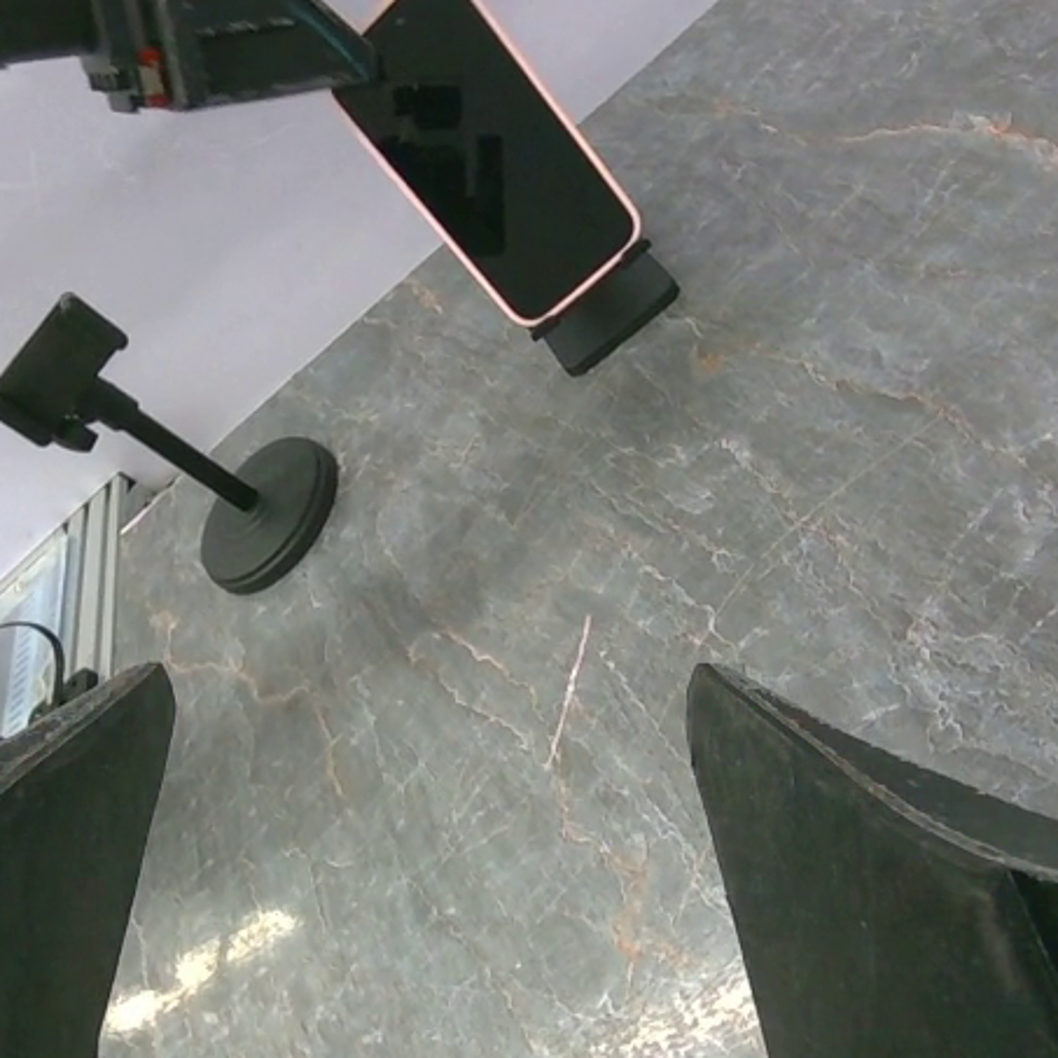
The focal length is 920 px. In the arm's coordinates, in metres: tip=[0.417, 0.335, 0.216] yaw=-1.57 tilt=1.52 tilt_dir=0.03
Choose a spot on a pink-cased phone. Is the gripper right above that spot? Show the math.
Pink-cased phone: pixel (524, 321)
Spot straight below the gripper: (811, 949)
Error right in the picture ≈ -0.053 m
Error up in the picture ≈ 0.293 m
Picture right, in the arm's axes = (cos(yaw), sin(yaw)) = (cos(-1.57), sin(-1.57)) = (0.001, -1.000)
Picture up, in the arm's axes = (-sin(yaw), cos(yaw)) = (1.000, 0.001)
Move = error right × picture right + error up × picture up = -0.053 × (0.001, -1.000) + 0.293 × (1.000, 0.001) = (0.293, 0.053) m
Target = tip + move = (0.417, 0.335) + (0.293, 0.053) = (0.710, 0.388) m
Distance to move = √(0.293² + 0.053²) = 0.298 m
Lined up (within 0.02 m)? 0.298 ≥ 0.02, so no
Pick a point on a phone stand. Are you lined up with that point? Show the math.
Phone stand: pixel (269, 514)
Spot straight below the gripper: (811, 949)
Error right in the picture ≈ -0.262 m
Error up in the picture ≈ 0.298 m
Picture right, in the arm's axes = (cos(yaw), sin(yaw)) = (cos(-1.57), sin(-1.57)) = (0.001, -1.000)
Picture up, in the arm's axes = (-sin(yaw), cos(yaw)) = (1.000, 0.001)
Move = error right × picture right + error up × picture up = -0.262 × (0.001, -1.000) + 0.298 × (1.000, 0.001) = (0.298, 0.262) m
Target = tip + move = (0.417, 0.335) + (0.298, 0.262) = (0.715, 0.597) m
Distance to move = √(0.298² + 0.262²) = 0.397 m
Lined up (within 0.02 m)? 0.397 ≥ 0.02, so no
